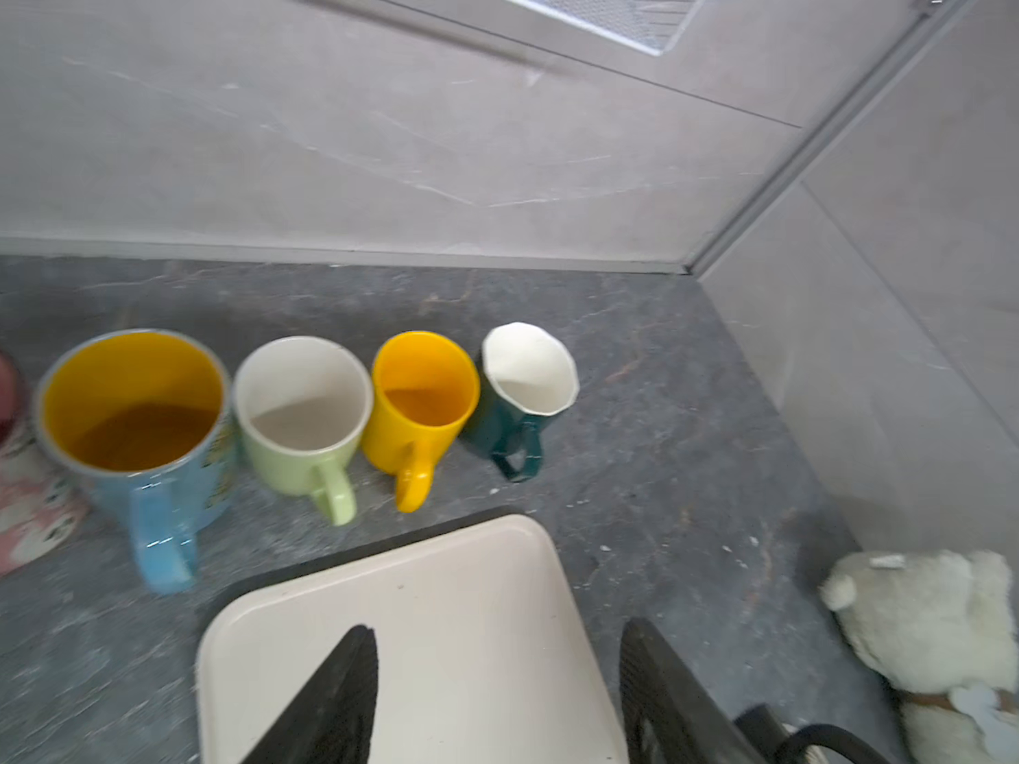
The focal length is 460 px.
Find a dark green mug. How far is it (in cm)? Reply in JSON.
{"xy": [526, 364], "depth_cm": 41.7}
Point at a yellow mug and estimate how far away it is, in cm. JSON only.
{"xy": [426, 375], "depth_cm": 39.2}
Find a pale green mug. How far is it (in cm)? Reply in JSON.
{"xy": [302, 392], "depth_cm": 34.8}
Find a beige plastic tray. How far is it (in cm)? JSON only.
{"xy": [498, 738], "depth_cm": 33.4}
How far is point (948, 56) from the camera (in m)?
0.529
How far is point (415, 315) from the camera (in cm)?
49.9
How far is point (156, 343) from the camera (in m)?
0.272
